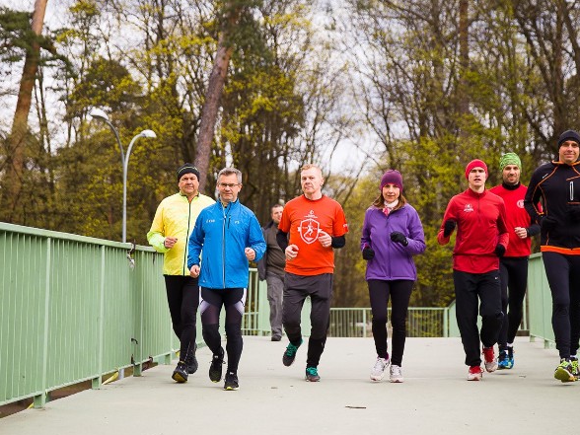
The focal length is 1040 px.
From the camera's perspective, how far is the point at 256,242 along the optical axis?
29.0 ft

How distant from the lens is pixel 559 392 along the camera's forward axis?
826cm

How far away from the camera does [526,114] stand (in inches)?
1093

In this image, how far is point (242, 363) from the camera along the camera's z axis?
11705 mm

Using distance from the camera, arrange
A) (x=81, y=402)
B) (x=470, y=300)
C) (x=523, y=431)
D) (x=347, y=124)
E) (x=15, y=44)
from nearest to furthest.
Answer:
1. (x=523, y=431)
2. (x=81, y=402)
3. (x=470, y=300)
4. (x=15, y=44)
5. (x=347, y=124)

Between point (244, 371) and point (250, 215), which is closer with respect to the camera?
point (250, 215)

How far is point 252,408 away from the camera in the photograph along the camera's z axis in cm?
728

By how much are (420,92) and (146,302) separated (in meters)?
25.2

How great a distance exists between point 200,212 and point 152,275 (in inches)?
78.8

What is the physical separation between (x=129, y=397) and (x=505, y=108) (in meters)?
22.8

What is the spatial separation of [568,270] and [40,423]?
454cm

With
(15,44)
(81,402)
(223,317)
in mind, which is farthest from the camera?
(15,44)

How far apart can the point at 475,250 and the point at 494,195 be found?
0.57 m

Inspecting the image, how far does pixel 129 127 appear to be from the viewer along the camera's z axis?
4072cm

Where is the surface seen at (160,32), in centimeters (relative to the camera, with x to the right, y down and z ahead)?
(-466, -667, 3754)

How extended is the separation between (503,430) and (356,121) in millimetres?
33679

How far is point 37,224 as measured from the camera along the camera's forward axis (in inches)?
1411

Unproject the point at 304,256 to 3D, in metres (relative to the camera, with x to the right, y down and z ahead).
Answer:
(0.13, 0.36, 9.36)

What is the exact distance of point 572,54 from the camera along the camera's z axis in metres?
24.9

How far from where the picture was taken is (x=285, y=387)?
8.87 metres

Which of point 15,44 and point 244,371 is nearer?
point 244,371

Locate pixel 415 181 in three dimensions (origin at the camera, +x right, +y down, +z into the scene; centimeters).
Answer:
(440, -124, 3625)

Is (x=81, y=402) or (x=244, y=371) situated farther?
(x=244, y=371)
